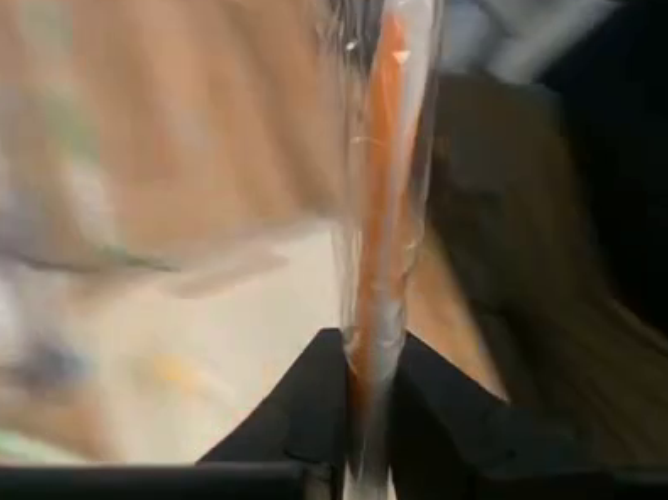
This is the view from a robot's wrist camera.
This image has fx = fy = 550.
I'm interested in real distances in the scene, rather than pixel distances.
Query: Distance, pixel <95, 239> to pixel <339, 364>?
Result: 25.9 centimetres
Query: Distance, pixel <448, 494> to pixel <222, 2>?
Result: 40.2 centimetres
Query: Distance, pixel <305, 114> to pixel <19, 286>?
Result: 20.6 centimetres
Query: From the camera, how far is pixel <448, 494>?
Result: 6.4 centimetres
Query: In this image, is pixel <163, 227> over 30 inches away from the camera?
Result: No
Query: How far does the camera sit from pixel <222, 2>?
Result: 39.5 centimetres
